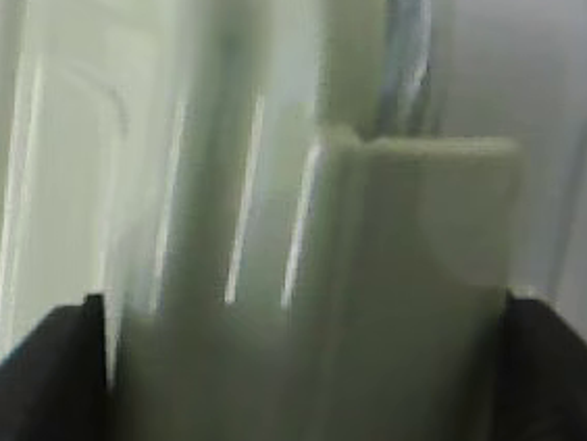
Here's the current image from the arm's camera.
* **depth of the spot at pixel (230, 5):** 0.096 m
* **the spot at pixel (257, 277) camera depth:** 0.095 m
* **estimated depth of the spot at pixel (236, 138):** 0.097 m
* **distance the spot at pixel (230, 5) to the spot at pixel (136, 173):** 0.024 m
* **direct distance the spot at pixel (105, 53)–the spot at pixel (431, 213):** 0.047 m
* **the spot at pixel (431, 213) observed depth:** 0.096 m
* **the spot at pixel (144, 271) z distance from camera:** 0.106 m
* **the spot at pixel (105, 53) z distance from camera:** 0.120 m
